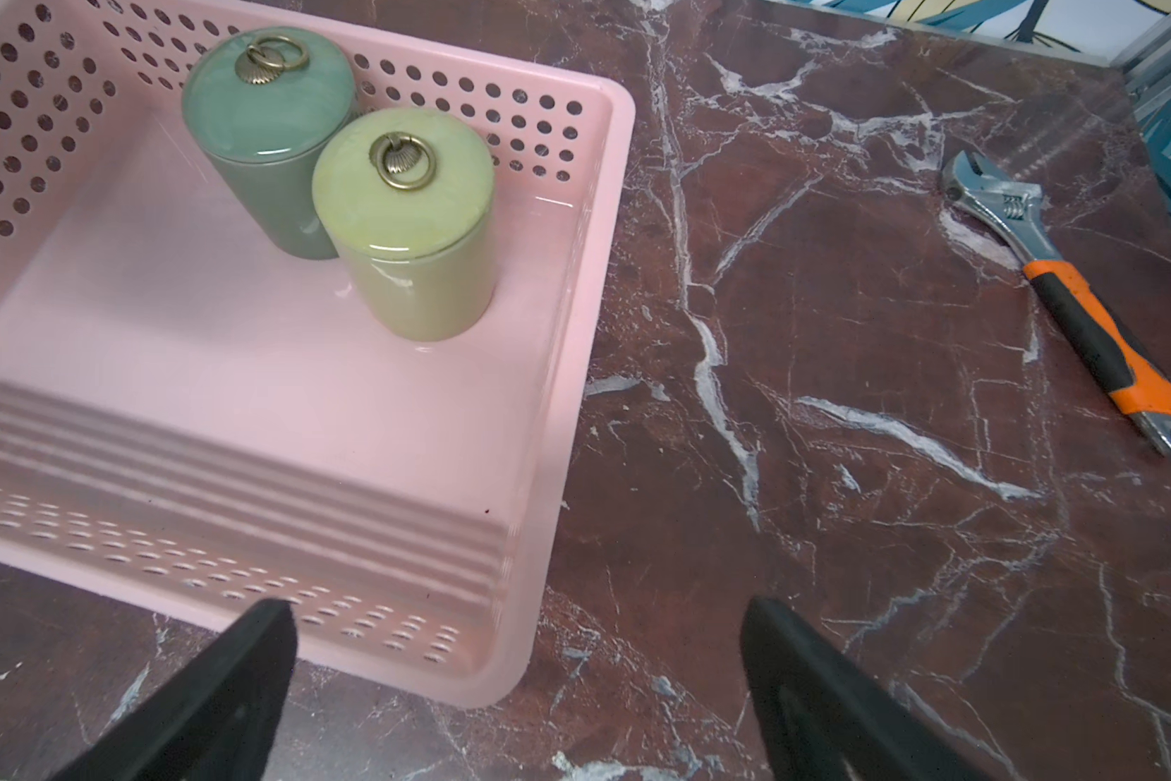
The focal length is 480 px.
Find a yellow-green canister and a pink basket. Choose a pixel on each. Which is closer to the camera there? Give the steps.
Yellow-green canister: pixel (407, 221), depth ≈ 19.5 cm
Pink basket: pixel (216, 345), depth ≈ 26.9 cm
Comparison: 19.5 < 26.9
Closer: yellow-green canister
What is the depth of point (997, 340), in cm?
28.9
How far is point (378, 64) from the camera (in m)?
0.257
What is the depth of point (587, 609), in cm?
23.0
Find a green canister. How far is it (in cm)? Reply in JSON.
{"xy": [268, 131], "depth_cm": 21.5}
